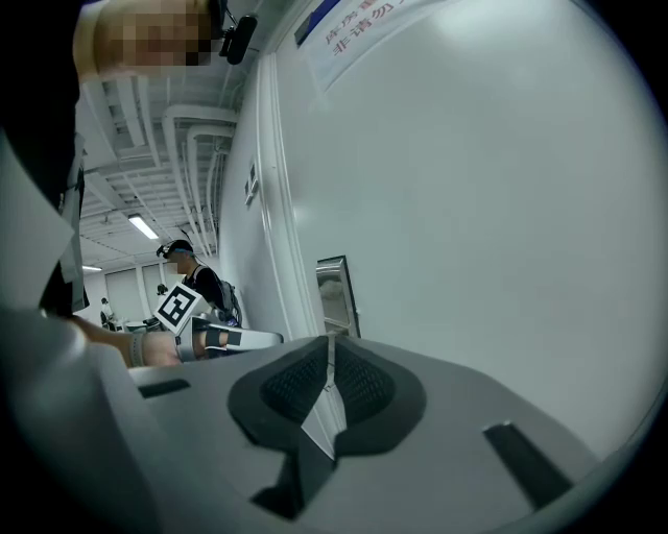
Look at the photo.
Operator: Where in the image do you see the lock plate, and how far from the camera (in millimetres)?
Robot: (335, 288), 243 millimeters
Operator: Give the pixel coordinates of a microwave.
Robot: microwave not found
